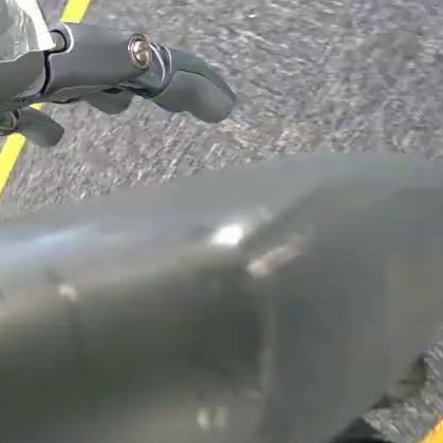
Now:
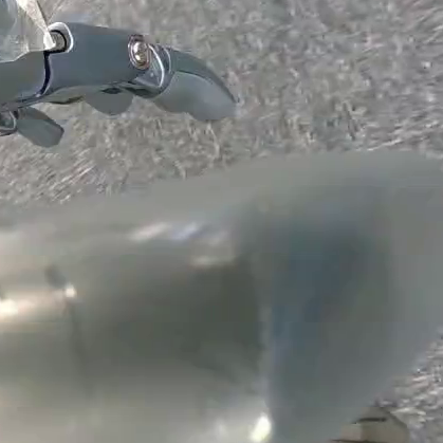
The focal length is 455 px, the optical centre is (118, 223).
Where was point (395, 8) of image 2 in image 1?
out of view
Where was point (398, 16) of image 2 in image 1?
out of view
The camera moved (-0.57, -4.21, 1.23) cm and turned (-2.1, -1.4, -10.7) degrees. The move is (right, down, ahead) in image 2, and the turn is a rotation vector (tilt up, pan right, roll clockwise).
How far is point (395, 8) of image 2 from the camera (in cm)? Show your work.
Match in image 1: out of view, so can't triangulate
Depth ≈ 33.2 cm
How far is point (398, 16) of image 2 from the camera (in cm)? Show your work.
Match in image 1: out of view, so can't triangulate
Depth ≈ 33.1 cm
